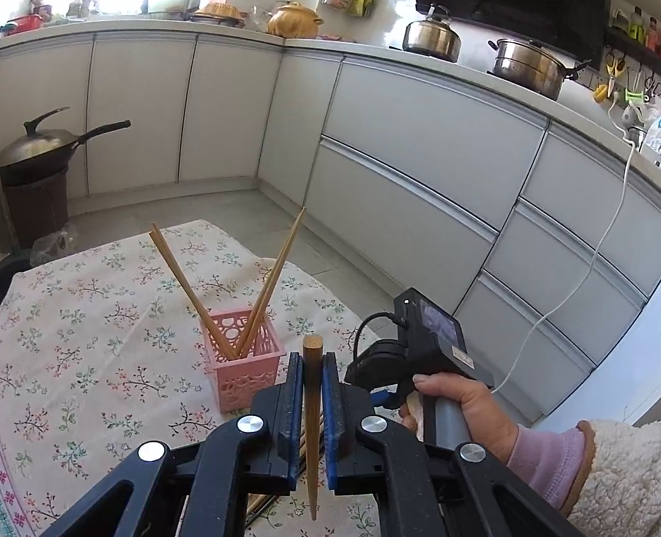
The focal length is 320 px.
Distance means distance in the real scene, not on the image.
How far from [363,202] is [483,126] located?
481 millimetres

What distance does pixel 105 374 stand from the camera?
31.2 centimetres

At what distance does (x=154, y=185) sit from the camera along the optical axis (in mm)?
1169

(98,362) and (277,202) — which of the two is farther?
(277,202)

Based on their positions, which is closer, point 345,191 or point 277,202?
point 345,191

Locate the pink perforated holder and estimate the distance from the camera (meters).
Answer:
[244, 363], 0.290 meters

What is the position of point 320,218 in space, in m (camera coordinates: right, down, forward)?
(-0.038, -0.197, 1.231)

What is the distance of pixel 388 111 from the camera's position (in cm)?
89.1

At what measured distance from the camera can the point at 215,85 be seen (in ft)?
3.525

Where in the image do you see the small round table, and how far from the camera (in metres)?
(73, 319), 0.351 metres

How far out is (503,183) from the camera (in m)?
0.692

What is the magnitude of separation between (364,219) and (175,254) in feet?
2.222

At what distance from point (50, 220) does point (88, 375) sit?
748 mm

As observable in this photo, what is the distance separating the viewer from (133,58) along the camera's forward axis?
0.785 meters

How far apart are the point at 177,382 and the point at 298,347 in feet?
0.602

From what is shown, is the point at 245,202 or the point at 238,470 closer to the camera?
the point at 238,470

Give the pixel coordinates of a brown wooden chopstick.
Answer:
[313,412]

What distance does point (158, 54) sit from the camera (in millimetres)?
840

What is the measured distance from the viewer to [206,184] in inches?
53.02

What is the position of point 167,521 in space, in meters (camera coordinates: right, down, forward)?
(-0.037, 0.058, 0.048)

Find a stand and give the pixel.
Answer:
(36, 204)
